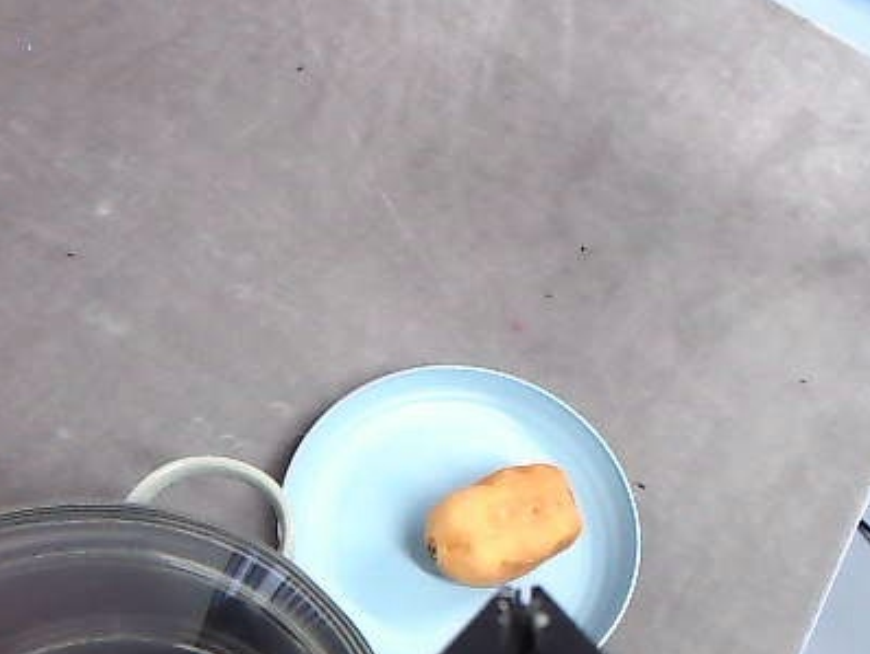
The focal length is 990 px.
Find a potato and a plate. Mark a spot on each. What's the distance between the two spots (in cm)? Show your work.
Potato: at (499, 526), depth ≈ 52.6 cm
Plate: at (374, 471), depth ≈ 57.1 cm
Offset across the image ≈ 7.8 cm
Depth offset = 57.1 − 52.6 = 4.5 cm
Distance = √(offset across the image² + depth offset²) = √(7.8² + 4.5²) = 9.0 cm
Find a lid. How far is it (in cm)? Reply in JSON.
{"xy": [134, 637], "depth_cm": 39.8}
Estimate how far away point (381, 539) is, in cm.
55.1
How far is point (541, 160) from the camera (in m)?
0.728
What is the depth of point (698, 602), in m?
0.577
